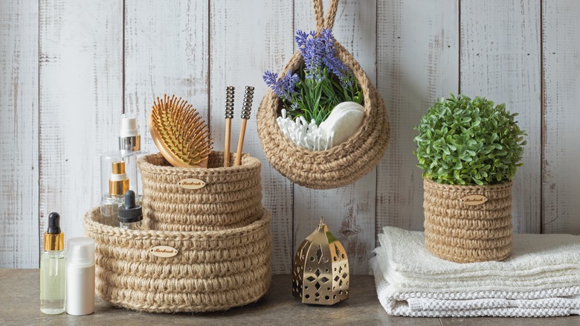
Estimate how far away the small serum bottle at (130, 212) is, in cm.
96.1
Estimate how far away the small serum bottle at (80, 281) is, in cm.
92.6
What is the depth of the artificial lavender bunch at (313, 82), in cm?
102.0
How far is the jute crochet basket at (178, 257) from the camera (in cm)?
92.1
